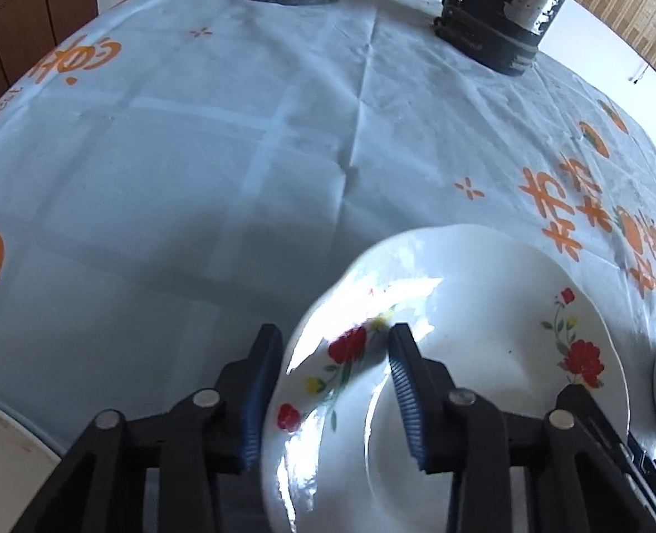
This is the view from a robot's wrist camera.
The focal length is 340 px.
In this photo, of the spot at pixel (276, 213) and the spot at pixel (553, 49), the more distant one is the spot at pixel (553, 49).
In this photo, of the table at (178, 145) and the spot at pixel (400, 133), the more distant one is the spot at pixel (400, 133).
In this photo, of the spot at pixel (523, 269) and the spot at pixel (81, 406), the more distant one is the spot at pixel (523, 269).
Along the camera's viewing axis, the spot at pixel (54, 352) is 0.105 metres out.
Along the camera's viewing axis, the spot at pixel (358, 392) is 0.118 metres out.
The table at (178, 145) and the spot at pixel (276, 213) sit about 0.070 metres from each other.
